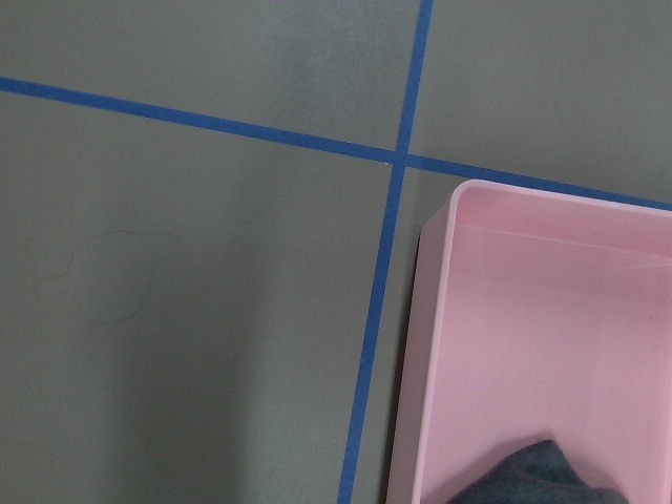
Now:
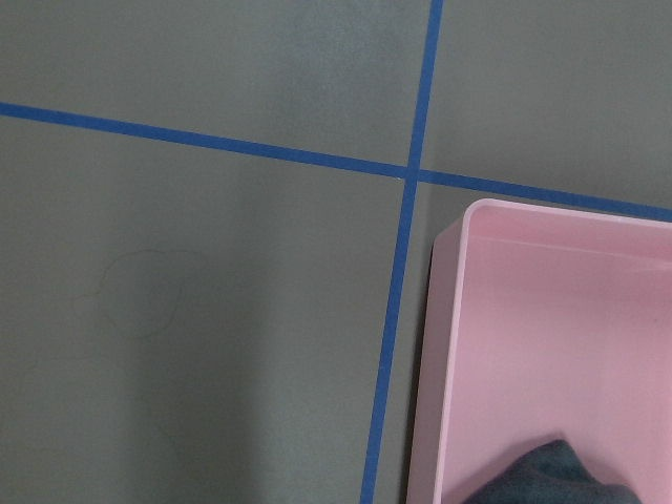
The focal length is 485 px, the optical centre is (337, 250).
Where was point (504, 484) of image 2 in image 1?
[489, 485]
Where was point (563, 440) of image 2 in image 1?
[551, 440]
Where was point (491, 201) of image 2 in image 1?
[481, 182]
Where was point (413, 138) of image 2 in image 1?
[402, 121]
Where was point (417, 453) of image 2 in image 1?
[398, 450]
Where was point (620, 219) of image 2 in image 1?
[616, 206]
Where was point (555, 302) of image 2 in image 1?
[546, 297]
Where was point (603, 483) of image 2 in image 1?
[592, 486]
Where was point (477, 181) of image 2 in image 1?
[467, 168]
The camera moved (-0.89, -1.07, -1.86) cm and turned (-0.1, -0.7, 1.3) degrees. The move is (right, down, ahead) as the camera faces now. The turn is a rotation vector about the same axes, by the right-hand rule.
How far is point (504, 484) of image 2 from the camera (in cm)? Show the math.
In image 1: (489, 485)
Lens distortion: small
With the camera's turn undone = (489, 485) rotated by (0.1, 0.7, -1.3) degrees = (501, 481)
Parallax in x = 501 − 504 = -3 px, too small to triangulate
Estimated depth ≈ 37.3 cm
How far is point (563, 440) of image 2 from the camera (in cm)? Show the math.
In image 1: (551, 440)
Lens distortion: small
With the camera's turn undone = (551, 440) rotated by (0.1, 0.7, -1.3) degrees = (562, 435)
Parallax in y = 435 − 440 = -5 px, too small to triangulate
Estimated depth ≈ 39.1 cm
